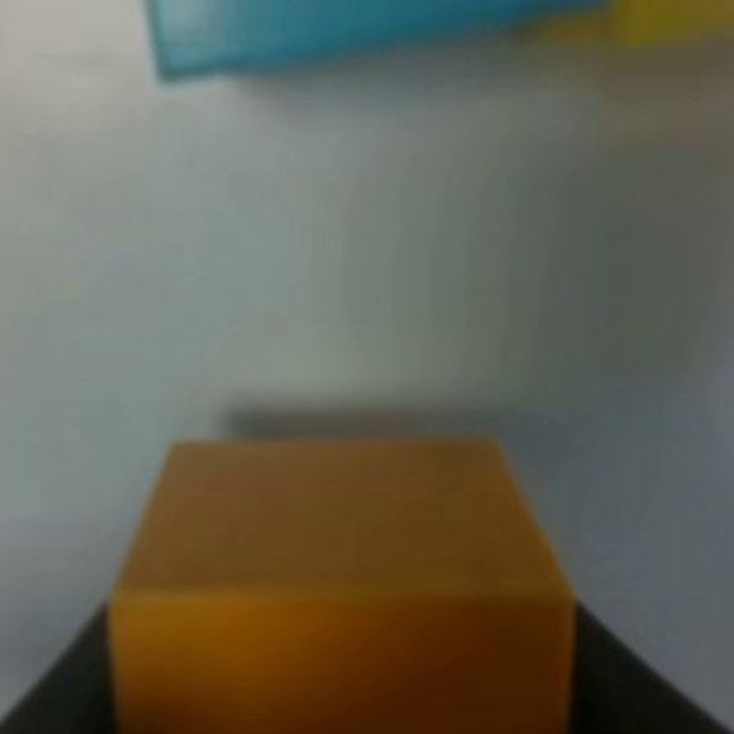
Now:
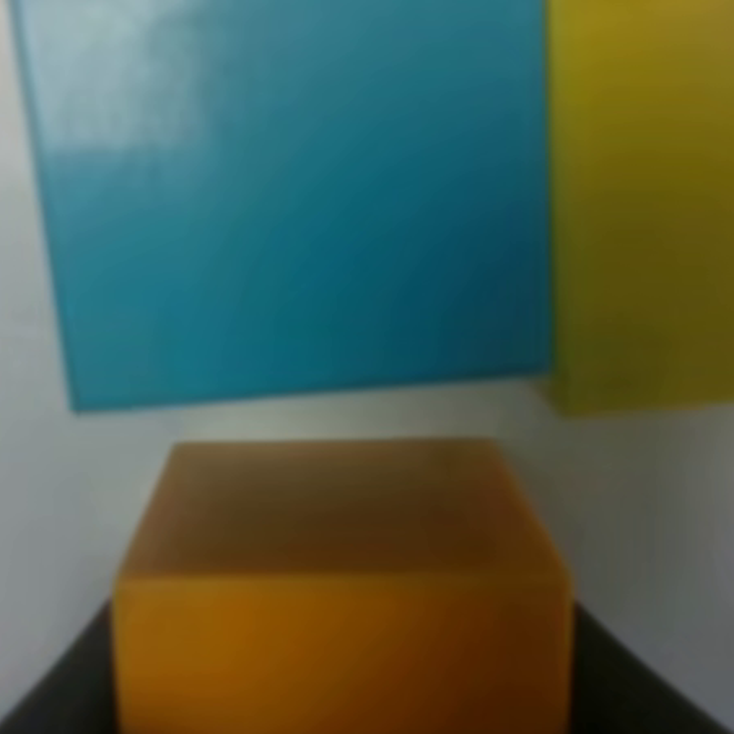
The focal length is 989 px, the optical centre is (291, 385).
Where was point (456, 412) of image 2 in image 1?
[511, 127]
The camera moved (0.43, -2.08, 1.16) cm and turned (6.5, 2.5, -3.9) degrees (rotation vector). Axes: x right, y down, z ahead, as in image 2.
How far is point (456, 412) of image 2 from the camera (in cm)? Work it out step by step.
Same point in image 1: (511, 127)
Lens distortion: small
With the camera's turn undone = (511, 127) rotated by (-6.5, -2.5, 3.9) degrees = (475, 259)
Parallax in y = 259 − 412 = -153 px
Pixels from centre = 259 − 385 = -126 px
Depth = (focal length × move down − pixels from centre × move ahead) ÷ parallax = (989 × (-2.08) − (-126) × 1.16) ÷ (-153) = (-2057.12 − (-146.16)) ÷ (-153) = -1910.96 ÷ (-153) = 12.5 cm
